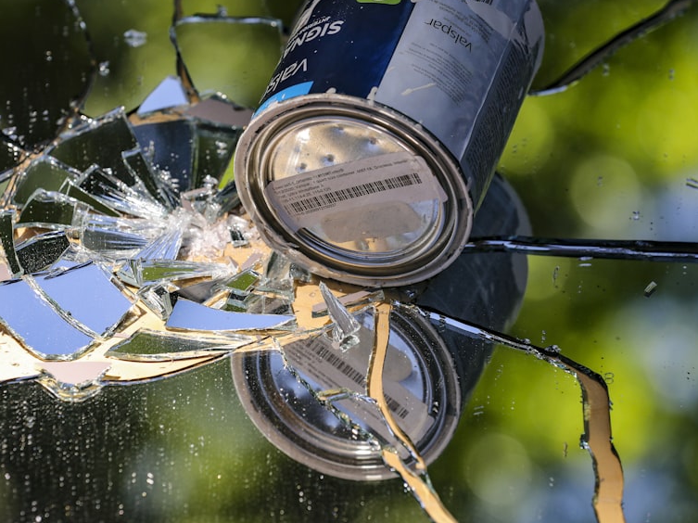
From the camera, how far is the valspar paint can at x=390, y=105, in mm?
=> about 595 mm
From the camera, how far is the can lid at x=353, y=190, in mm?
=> about 623 mm
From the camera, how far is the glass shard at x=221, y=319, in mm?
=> about 633 mm
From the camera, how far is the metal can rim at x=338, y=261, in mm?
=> about 643 mm
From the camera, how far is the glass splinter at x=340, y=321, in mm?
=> about 632 mm
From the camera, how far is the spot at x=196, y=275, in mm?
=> about 646 mm
